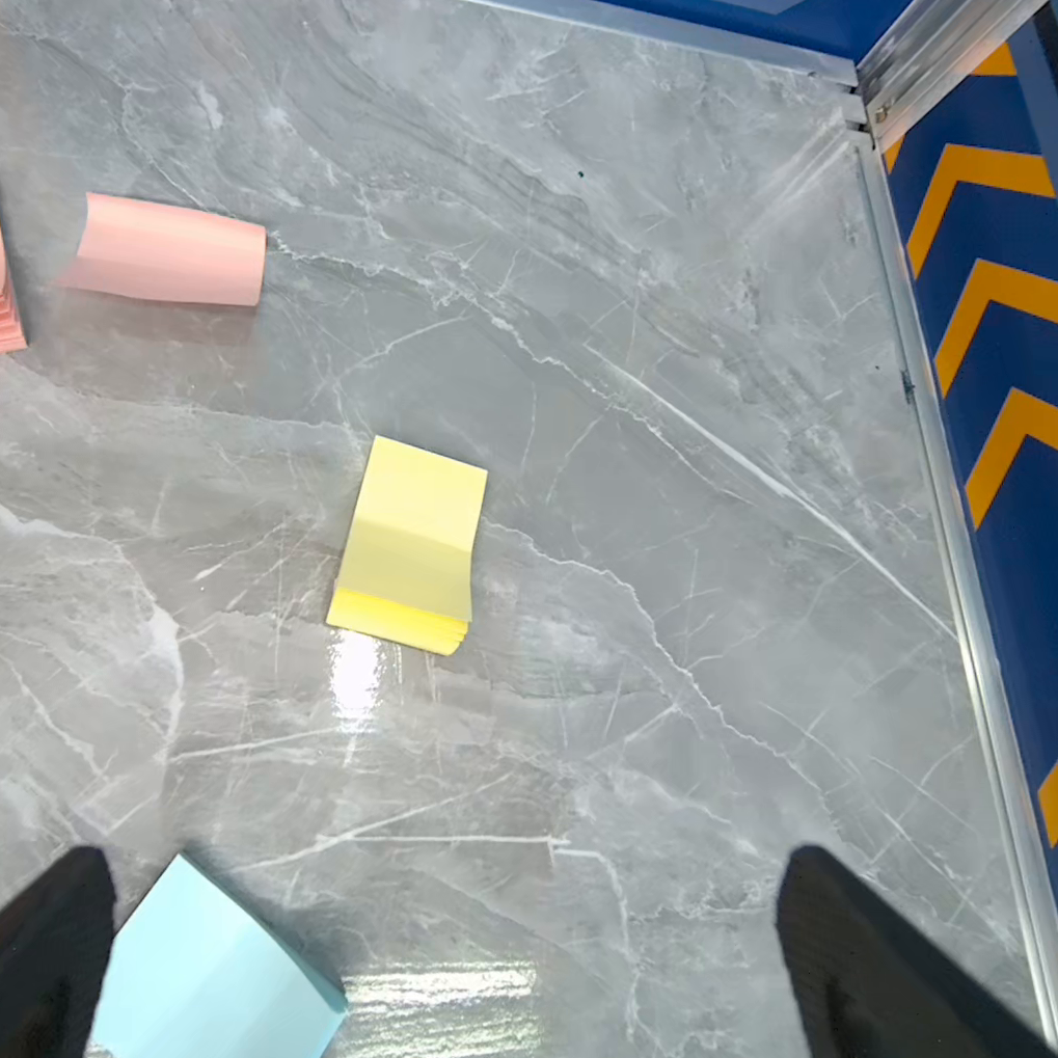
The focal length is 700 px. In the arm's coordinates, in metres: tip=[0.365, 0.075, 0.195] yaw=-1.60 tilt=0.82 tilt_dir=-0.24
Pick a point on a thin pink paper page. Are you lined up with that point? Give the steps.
Thin pink paper page: pixel (160, 251)
Going straight down, the gripper lands at: (344, 794)
Error right in the image: about -0.091 m
Error up in the image: about 0.202 m
Image right, in the arm's axes = (cos(yaw), sin(yaw)) = (cos(-1.60), sin(-1.60)) = (-0.029, -1.000)
Image up, in the arm's axes = (-sin(yaw), cos(yaw)) = (1.000, -0.029)
Move = error right * image right + error up * image up = -0.091 * (-0.029, -1.000) + 0.202 * (1.000, -0.029) = (0.205, 0.085) m
New position = tip + move = (0.365, 0.075) + (0.205, 0.085) = (0.570, 0.160) m
Length of the move = sqrt(0.205^2 + 0.085^2) = 0.222 m
Lined up (within 0.02 m)? 0.222 >= 0.02, so no
